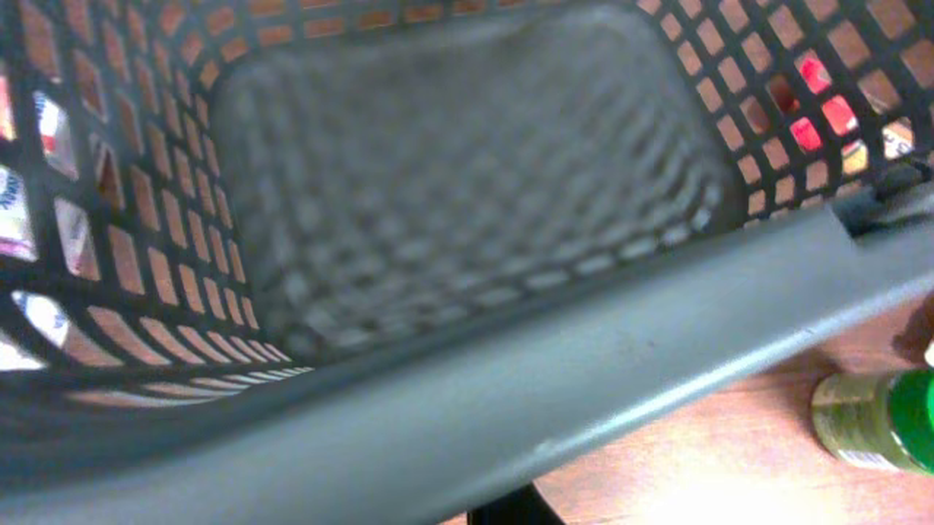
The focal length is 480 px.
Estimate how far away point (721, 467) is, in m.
0.335
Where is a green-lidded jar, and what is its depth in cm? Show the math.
Position in the image: (870, 409)
Opposite edges: (872, 375), (872, 467)
Span in the image = 467 − 375 = 92 px
Real span ≈ 6.2 cm
Distance from the camera = focal length × real span / span in the image = 480 × 6.2 / 92 = 32.3 cm
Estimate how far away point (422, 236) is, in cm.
31.9
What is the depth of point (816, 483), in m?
0.343
